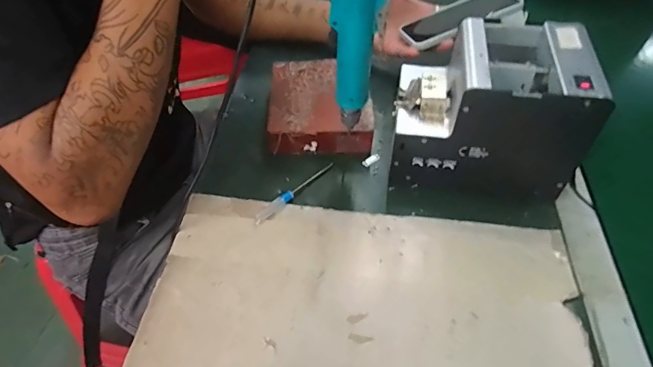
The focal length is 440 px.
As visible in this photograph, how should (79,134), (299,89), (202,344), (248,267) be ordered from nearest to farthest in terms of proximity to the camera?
(79,134), (202,344), (248,267), (299,89)

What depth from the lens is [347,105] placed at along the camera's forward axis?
1.508 ft

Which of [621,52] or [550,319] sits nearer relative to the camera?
[550,319]

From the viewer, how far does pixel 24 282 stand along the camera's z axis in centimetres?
118.1

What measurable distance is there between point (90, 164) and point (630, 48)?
3.175 feet

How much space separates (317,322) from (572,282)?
0.805 feet

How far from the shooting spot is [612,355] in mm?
401

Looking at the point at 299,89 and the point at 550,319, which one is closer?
the point at 550,319

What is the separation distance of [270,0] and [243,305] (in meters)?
0.467

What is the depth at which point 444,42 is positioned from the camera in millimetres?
565

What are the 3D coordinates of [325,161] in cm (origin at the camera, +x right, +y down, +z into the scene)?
(-0.3, -2.8, 53.7)

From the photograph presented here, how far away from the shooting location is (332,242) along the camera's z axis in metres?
0.468

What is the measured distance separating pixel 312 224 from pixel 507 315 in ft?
0.674

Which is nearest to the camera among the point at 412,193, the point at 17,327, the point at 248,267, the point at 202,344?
the point at 202,344

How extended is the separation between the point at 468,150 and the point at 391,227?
0.371 feet

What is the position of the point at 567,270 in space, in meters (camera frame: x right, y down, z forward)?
(0.231, 0.084, 0.448)

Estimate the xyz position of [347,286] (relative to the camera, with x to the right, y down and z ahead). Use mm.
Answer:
(19, 101, 438)

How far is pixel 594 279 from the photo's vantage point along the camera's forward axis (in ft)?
1.467

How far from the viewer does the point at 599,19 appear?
2.859 feet

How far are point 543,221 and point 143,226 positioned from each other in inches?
20.21

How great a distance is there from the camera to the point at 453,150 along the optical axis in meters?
0.469

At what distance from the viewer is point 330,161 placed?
1.762 feet

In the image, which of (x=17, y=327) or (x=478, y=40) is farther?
(x=17, y=327)
